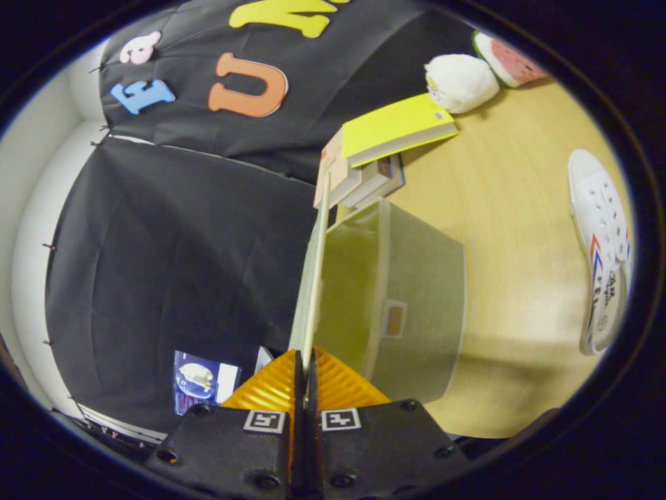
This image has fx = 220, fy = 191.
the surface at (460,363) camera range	0.23 m.
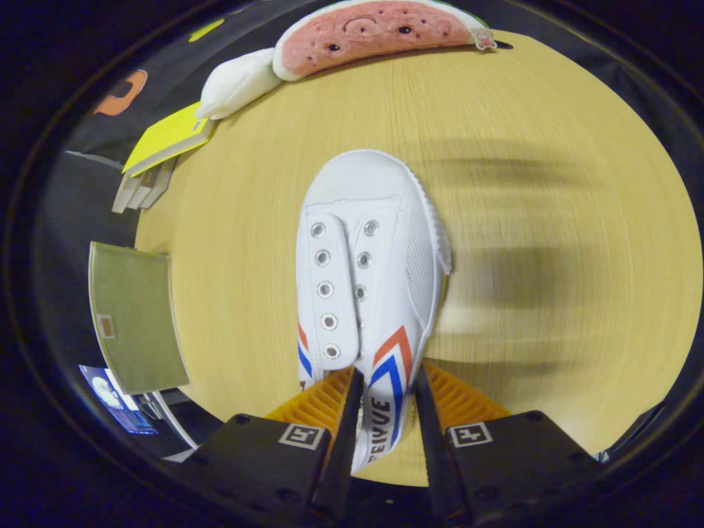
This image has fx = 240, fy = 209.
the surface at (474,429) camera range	0.05 m.
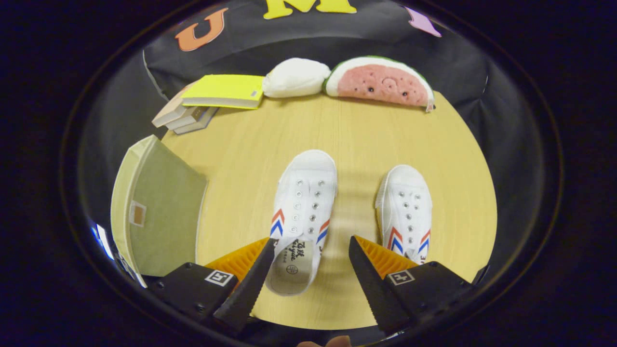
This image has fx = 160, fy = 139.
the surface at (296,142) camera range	0.28 m.
